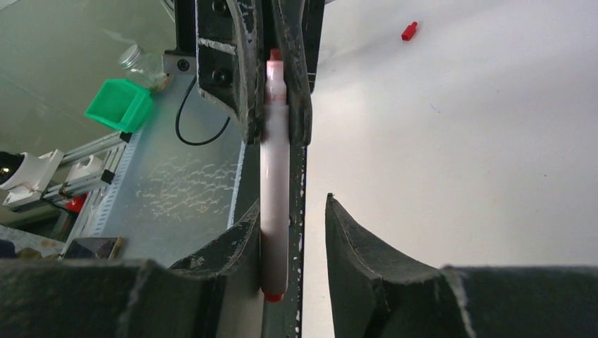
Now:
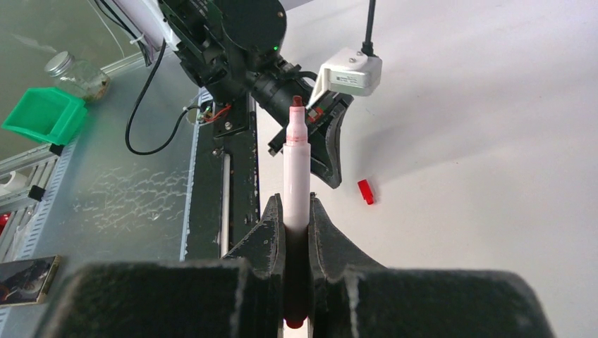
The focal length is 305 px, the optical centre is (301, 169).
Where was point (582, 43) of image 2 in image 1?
out of view
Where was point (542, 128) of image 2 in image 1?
out of view
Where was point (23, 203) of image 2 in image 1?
[98, 185]
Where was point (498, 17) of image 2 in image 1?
out of view
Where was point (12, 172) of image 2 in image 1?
[91, 156]
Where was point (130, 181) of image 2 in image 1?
[183, 171]
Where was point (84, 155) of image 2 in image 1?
[148, 143]
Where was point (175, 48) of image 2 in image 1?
hidden
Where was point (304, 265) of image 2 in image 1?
on the gripper
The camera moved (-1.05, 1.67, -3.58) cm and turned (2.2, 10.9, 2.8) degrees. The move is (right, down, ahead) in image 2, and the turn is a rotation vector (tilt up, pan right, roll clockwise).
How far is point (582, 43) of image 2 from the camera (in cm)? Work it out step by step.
In image 1: out of view, so can't triangulate
Estimated depth ~ 41.8 cm
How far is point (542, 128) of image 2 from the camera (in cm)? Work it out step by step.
In image 1: out of view, so can't triangulate
Estimated depth ~ 37.5 cm
